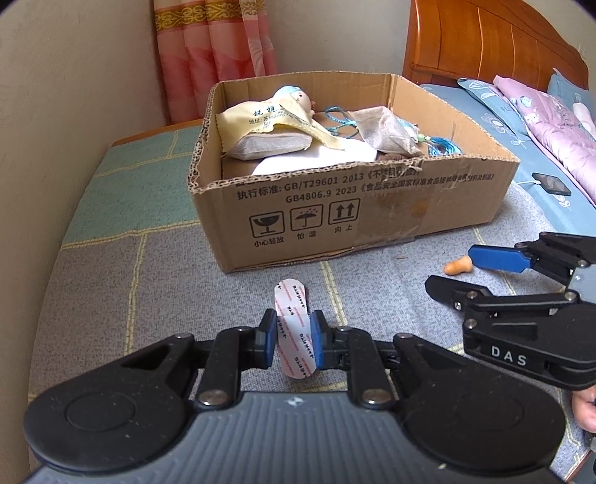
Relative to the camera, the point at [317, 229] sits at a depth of 17.7 centimetres.
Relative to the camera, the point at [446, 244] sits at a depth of 21.1 centimetres.
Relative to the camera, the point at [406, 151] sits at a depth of 22.6 centimetres.
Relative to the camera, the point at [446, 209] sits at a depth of 18.9 centimetres.
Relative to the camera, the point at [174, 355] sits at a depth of 7.7 centimetres.
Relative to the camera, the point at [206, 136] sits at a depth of 19.0 centimetres.
